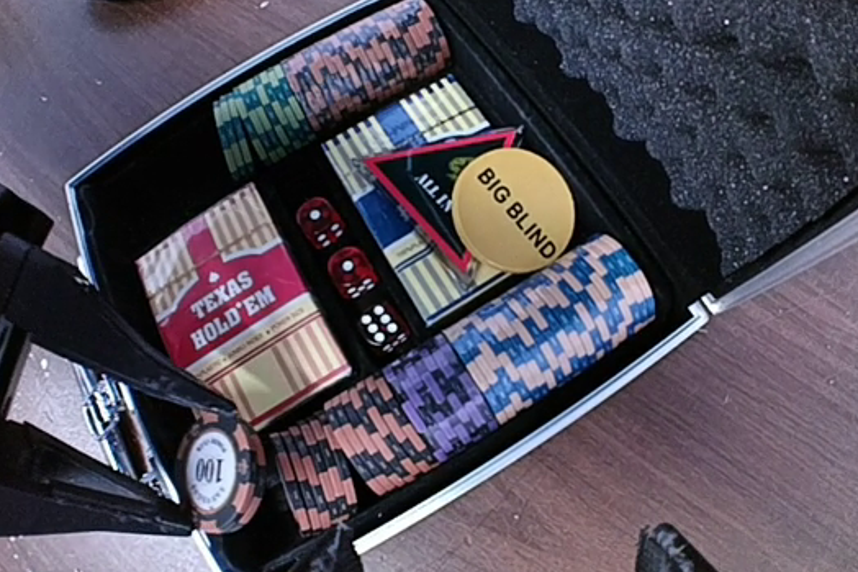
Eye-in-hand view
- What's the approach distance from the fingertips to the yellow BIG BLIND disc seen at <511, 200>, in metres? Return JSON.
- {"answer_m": 0.13}
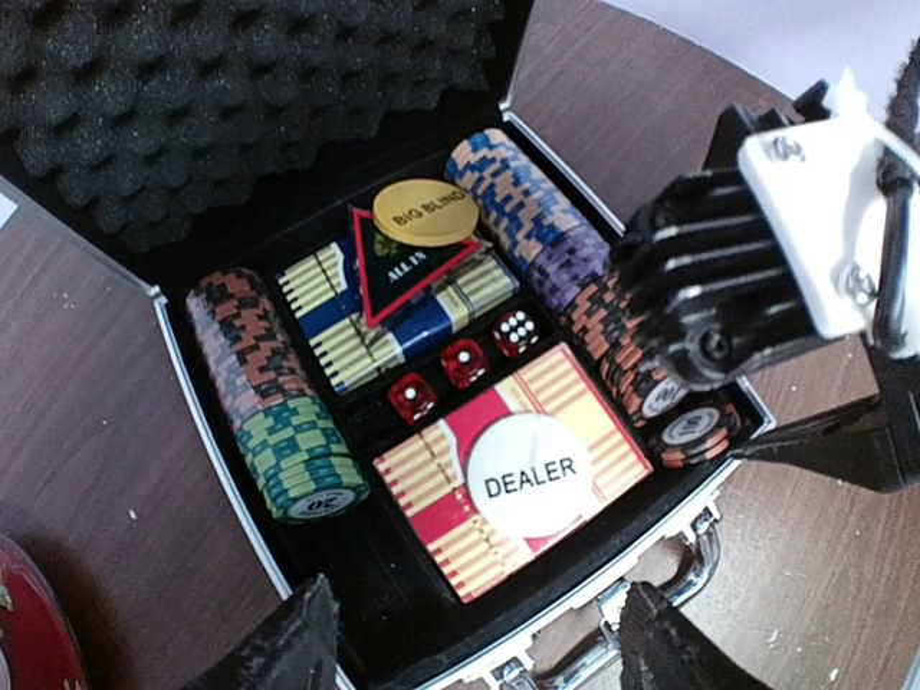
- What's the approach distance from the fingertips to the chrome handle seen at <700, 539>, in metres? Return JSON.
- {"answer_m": 0.06}
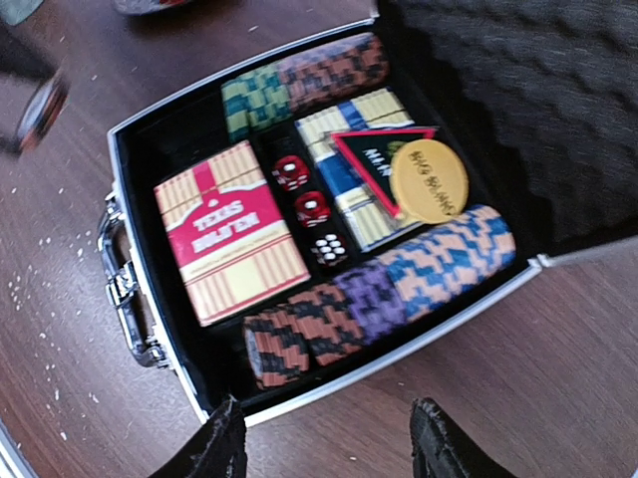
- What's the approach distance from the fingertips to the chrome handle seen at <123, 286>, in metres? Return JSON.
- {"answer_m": 0.09}
